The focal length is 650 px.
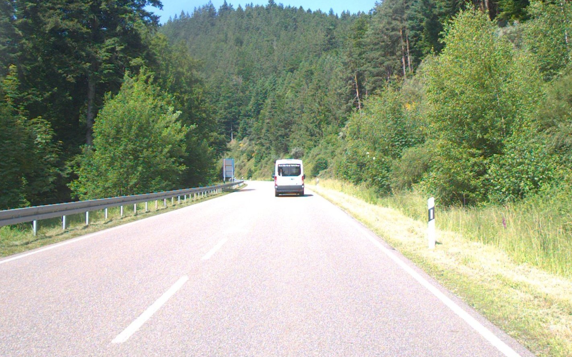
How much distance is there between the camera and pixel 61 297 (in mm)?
8300

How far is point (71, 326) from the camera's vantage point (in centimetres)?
668

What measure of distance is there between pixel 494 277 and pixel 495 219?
7823 mm

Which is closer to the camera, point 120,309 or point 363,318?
point 363,318

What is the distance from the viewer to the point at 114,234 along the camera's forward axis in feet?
56.5

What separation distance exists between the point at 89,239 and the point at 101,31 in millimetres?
37245

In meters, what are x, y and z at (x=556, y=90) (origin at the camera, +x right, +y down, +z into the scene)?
(8.37, -2.60, 19.83)

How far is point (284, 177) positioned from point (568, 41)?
24.5 metres

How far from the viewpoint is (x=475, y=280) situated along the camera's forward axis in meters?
9.54

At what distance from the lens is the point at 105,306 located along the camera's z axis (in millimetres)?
7702

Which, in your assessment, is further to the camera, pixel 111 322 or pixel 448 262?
pixel 448 262

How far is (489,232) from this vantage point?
1494cm

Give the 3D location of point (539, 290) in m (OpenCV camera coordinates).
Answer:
(3.32, 1.40, 8.44)

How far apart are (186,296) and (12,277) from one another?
3371 mm

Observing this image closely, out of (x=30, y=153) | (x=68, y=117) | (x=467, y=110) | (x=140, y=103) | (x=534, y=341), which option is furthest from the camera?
(x=68, y=117)

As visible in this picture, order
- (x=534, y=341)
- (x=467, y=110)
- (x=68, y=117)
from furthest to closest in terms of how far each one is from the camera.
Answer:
(x=68, y=117)
(x=467, y=110)
(x=534, y=341)

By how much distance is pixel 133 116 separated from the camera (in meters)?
39.8

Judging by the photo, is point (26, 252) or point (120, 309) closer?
point (120, 309)

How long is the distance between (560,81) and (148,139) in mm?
28393

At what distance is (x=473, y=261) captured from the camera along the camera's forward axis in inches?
437

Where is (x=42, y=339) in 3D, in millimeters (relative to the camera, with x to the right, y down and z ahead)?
(-2264, 1429, 6159)

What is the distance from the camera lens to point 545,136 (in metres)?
18.2

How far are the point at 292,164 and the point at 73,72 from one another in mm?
16867
